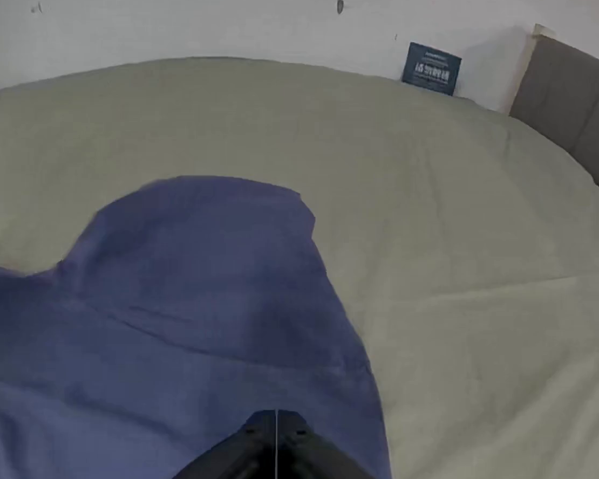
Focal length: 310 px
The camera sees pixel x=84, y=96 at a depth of 49.1 centimetres.
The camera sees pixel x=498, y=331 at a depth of 20.0 centimetres.
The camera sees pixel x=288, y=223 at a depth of 24.6 centimetres.
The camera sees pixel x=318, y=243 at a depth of 23.8 centimetres.
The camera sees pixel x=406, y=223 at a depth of 27.1 centimetres.
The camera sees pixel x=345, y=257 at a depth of 23.2 centimetres.
